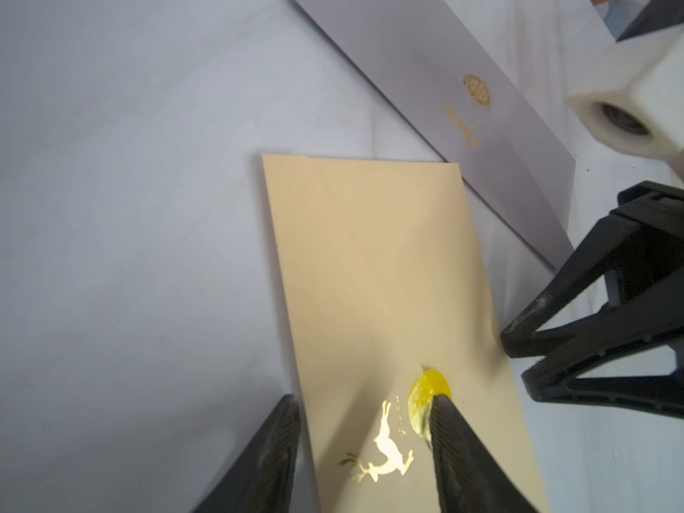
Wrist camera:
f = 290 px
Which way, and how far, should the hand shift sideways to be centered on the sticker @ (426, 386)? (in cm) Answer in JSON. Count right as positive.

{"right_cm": 2.6}

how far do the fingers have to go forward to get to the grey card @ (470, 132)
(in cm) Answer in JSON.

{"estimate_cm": 13.2}

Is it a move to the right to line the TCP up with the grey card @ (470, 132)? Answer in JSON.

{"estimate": true}

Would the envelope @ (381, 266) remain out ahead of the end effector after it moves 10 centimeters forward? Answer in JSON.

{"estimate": false}

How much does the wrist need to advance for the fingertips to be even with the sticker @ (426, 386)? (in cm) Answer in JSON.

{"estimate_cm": 2.4}

